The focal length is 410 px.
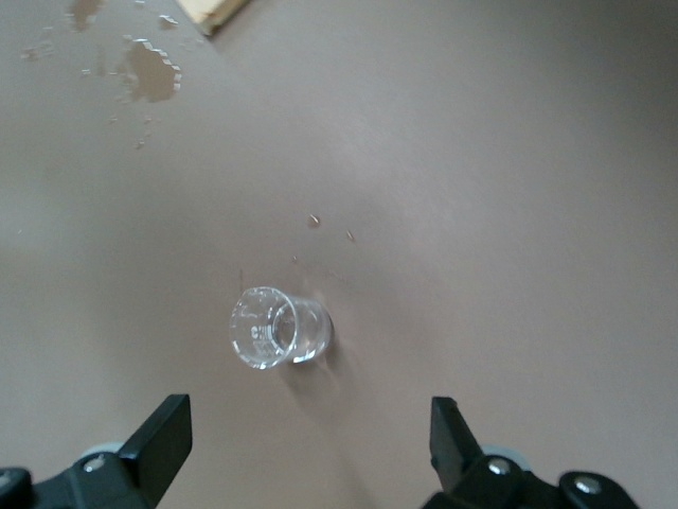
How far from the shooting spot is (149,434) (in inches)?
4.74

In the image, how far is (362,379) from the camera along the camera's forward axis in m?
0.281

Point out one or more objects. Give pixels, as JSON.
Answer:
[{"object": "glass cup", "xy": [278, 327]}]

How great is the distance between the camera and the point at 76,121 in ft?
1.455

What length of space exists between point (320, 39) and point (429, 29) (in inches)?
3.68

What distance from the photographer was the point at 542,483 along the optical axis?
0.349 feet

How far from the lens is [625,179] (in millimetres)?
249

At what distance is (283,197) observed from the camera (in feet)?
1.088

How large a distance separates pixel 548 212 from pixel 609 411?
0.398 ft

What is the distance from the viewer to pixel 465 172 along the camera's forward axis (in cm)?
28.4

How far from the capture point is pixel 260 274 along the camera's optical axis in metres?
0.326

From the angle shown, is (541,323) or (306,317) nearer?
(541,323)

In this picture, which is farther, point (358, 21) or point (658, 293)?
point (358, 21)

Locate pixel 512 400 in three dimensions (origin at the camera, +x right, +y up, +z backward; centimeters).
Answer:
(10.4, -8.7, -24.7)

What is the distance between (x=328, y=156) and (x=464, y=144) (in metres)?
0.103

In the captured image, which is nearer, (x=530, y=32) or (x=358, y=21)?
(x=530, y=32)

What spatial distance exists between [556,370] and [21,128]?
0.596 meters

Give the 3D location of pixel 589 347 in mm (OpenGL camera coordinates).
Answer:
(145, -53, -239)
